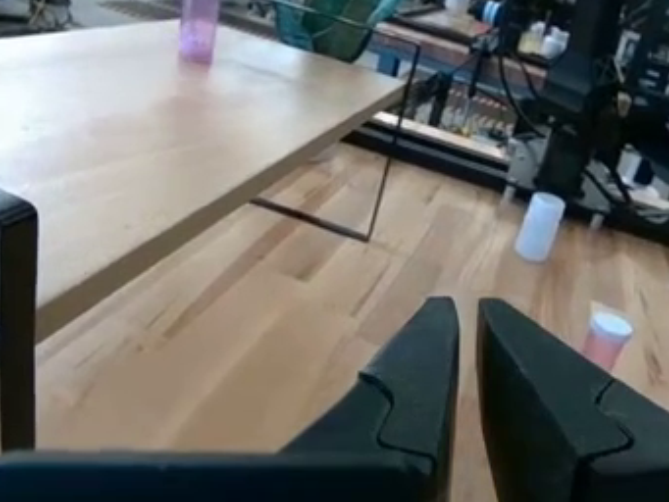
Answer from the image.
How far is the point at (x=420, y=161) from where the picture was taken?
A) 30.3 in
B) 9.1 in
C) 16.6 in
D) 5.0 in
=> A
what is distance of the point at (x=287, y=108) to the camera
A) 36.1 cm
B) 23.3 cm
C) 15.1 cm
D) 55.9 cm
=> A
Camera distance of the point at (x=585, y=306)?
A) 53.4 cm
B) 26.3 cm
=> A
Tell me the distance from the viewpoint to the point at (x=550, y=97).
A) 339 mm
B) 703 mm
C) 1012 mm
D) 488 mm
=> B
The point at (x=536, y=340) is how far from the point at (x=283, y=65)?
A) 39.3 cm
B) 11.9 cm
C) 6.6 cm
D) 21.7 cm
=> A
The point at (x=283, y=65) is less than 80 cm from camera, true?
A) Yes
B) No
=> A
